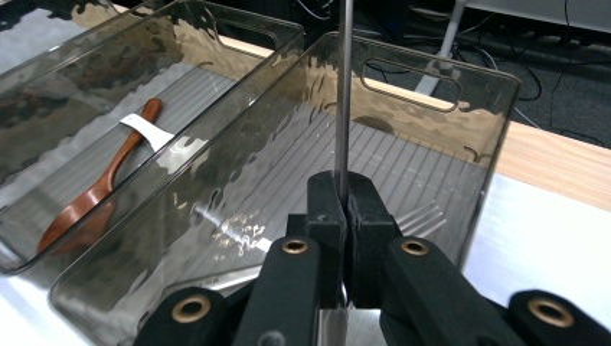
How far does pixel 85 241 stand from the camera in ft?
0.54

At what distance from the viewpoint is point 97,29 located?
0.29 meters

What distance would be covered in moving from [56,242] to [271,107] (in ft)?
0.50

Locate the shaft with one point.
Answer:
[345, 92]

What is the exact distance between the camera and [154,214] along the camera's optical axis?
6.82 inches

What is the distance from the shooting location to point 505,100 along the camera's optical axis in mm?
220

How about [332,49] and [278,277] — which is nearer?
[278,277]

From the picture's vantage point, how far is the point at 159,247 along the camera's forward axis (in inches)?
7.44

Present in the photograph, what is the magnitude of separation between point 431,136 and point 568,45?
1660mm

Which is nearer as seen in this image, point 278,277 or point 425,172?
point 278,277

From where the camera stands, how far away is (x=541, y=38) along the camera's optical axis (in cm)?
144.5

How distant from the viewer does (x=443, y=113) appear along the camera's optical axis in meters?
0.26

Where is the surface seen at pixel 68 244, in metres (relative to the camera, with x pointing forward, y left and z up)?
(0.155, 0.118, -0.035)

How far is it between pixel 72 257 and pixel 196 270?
0.08 meters

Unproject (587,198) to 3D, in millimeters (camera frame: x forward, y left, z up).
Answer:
(247, -225, -19)

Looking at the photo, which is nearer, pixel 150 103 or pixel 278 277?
pixel 278 277

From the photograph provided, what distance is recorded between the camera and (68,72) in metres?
0.28

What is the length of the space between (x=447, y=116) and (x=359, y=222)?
0.21m
